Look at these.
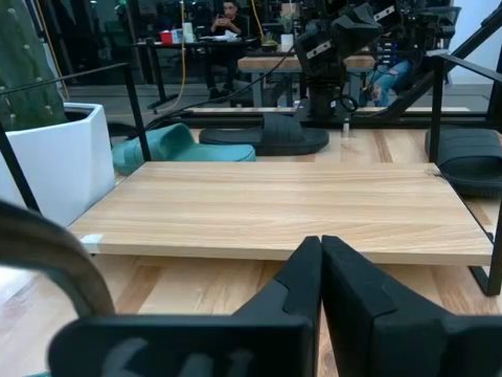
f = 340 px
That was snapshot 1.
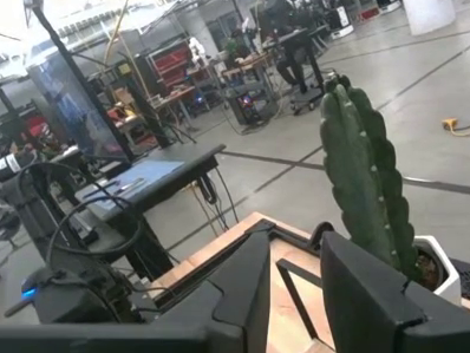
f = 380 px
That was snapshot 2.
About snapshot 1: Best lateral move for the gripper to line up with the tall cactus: left.
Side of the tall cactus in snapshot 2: right.
